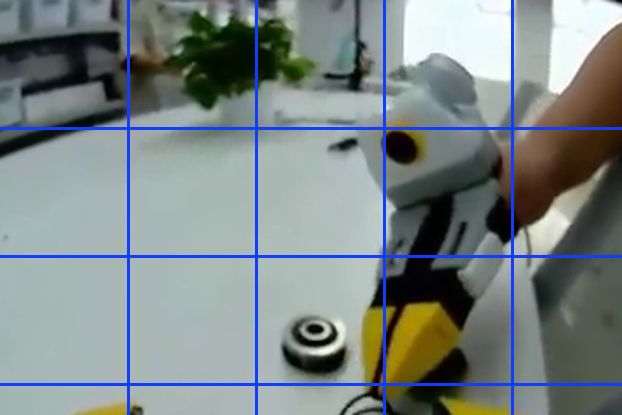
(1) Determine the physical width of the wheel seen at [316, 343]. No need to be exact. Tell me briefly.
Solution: That'd be about 40mm.
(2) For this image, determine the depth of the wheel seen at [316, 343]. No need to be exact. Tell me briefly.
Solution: About 230mm.
